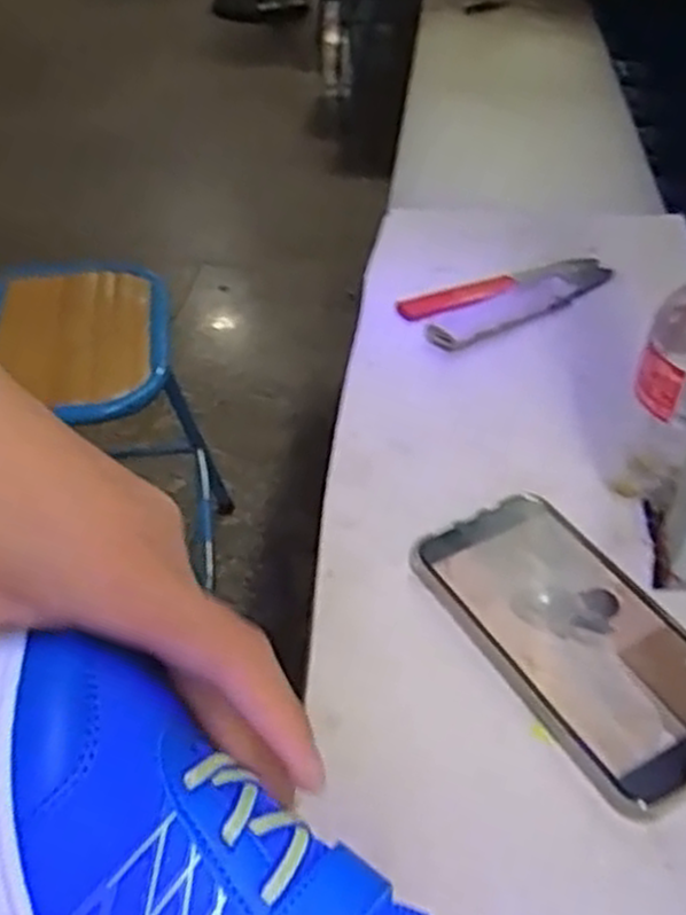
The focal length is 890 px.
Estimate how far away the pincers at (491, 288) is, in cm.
62.8
